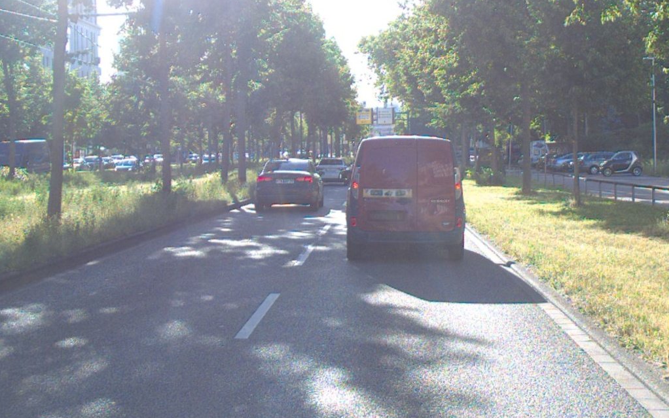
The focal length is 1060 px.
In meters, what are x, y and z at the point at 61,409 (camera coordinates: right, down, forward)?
(-1.67, 1.18, 6.74)

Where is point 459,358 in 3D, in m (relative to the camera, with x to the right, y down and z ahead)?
(0.95, 1.08, 8.04)

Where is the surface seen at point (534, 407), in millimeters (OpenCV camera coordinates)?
(1236, 1165, 6515)

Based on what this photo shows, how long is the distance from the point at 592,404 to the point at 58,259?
9.46 m

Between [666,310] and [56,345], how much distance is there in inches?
209

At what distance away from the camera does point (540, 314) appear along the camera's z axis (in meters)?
10.2

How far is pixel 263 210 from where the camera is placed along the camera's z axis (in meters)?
29.0

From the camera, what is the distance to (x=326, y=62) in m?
55.8

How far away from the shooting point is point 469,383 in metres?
7.14

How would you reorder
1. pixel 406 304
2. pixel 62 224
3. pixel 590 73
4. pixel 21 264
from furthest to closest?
pixel 590 73, pixel 62 224, pixel 21 264, pixel 406 304

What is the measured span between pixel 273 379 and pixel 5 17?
42.9 meters

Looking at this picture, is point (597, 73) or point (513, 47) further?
point (513, 47)

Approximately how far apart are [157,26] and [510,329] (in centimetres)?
2102

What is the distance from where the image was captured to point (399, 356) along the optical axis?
8.20 m

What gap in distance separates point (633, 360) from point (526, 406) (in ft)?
5.27

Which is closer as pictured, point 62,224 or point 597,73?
point 62,224

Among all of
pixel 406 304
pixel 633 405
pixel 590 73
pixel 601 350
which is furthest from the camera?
pixel 590 73

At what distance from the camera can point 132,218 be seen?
20.0m

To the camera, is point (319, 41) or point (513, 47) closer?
point (513, 47)

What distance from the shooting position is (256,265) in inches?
580

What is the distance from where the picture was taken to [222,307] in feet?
35.6

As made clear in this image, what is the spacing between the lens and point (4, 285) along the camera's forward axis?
12225 mm

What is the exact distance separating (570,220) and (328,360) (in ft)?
49.1
